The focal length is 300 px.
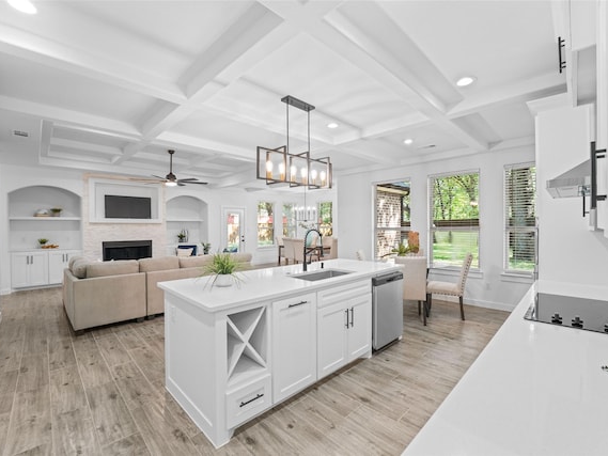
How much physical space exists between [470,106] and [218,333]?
331 cm

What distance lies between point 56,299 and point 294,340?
18.4ft

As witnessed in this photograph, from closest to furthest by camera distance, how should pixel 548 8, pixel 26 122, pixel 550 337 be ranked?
pixel 550 337 < pixel 548 8 < pixel 26 122

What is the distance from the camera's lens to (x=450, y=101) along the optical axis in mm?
3326

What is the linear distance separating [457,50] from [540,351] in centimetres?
231

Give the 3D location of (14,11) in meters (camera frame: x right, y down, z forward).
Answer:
(-1.95, -1.46, 1.98)

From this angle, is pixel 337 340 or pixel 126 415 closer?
pixel 126 415

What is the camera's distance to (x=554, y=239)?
7.78 ft

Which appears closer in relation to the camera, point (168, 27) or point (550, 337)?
point (550, 337)

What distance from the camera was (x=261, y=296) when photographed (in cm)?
210

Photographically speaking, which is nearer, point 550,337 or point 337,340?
point 550,337

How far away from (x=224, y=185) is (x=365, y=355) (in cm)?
644

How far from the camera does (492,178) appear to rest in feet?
16.8

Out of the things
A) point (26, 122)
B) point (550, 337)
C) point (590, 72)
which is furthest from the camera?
point (26, 122)

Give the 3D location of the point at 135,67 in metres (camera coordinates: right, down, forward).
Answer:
(-1.47, -1.39, 2.58)

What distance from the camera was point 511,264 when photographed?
5.03 meters

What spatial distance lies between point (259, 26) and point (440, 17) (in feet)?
4.04

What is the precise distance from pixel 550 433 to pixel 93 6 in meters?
3.06

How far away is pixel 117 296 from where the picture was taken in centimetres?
404

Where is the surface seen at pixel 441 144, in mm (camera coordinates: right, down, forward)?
(2330, -1411, 5146)

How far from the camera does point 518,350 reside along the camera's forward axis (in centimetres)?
121

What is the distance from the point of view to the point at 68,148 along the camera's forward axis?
5.39 meters

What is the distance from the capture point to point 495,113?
3.80m
